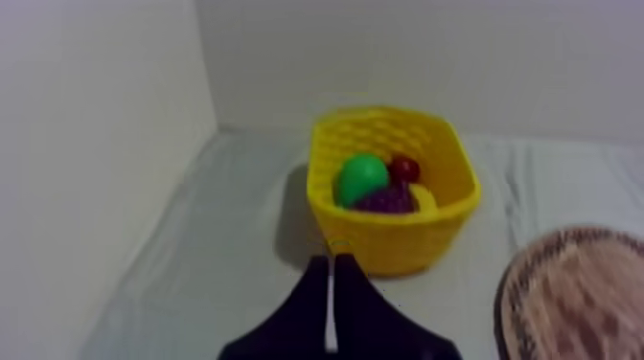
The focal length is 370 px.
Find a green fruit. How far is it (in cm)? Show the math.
Location: (363, 178)
Opposite edges: (338, 189), (383, 163)
Size in the image = sqrt((383 - 338)**2 + (189 - 163)**2) = 52 px
Physical size ~ 7.2 cm
Distance = focal length * physical size / size in the image = 370 * 7.2 / 52 = 51.2 cm
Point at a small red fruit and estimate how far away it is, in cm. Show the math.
Location: (403, 168)
Opposite edges: (388, 167), (419, 170)
Size in the image = sqrt((419 - 388)**2 + (170 - 167)**2) = 31 px
Physical size ~ 4.6 cm
Distance = focal length * physical size / size in the image = 370 * 4.6 / 31 = 54.9 cm
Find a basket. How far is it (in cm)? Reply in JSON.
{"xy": [397, 242], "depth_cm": 38.3}
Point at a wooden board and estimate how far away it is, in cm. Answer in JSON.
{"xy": [568, 306], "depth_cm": 35.1}
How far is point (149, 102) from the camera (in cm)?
52.9
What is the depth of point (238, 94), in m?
0.724
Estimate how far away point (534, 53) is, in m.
0.566
